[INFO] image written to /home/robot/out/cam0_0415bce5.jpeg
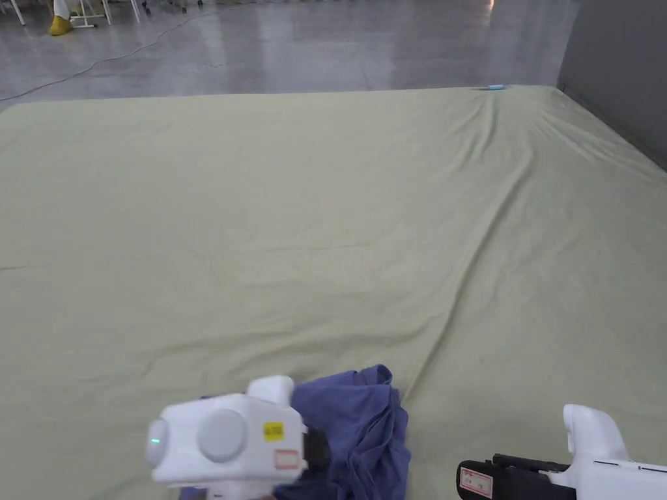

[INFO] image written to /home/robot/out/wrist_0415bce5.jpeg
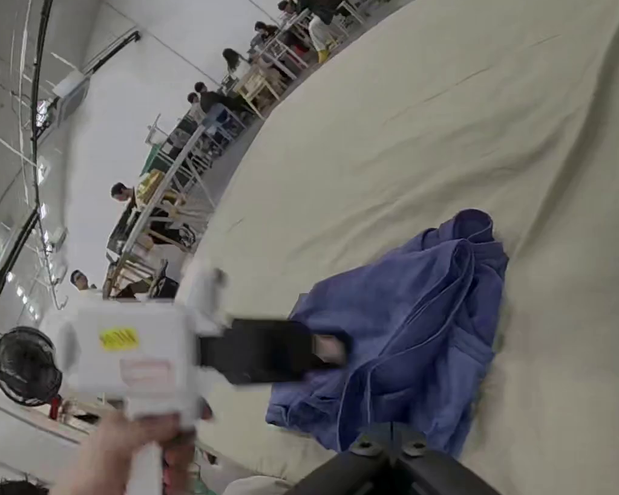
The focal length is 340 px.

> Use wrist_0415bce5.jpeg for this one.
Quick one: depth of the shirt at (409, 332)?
0.253 metres
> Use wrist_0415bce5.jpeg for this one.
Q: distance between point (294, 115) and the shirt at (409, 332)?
1.144 metres
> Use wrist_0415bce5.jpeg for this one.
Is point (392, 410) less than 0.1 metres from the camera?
no
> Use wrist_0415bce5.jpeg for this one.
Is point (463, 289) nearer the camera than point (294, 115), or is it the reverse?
point (463, 289)
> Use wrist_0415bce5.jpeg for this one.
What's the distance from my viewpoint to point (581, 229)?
0.220 metres
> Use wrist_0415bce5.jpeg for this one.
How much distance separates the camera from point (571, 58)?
0.311 metres
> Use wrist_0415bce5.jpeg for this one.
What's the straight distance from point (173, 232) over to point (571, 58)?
4.481 metres
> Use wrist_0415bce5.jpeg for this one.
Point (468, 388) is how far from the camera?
0.224 metres
